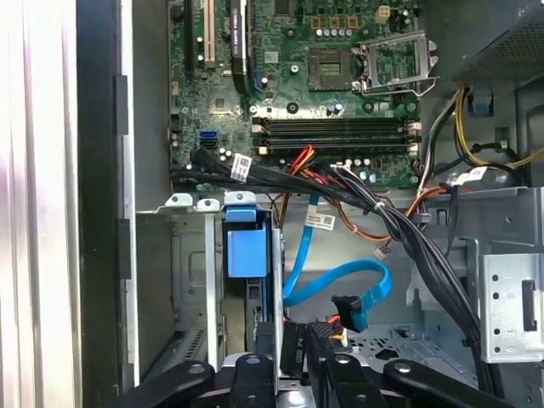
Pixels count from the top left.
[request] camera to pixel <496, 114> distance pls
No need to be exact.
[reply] ~34 centimetres.
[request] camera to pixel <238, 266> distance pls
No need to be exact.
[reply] ~19 centimetres.
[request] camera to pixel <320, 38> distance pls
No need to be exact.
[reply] ~33 centimetres.
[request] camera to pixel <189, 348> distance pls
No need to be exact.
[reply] ~28 centimetres.
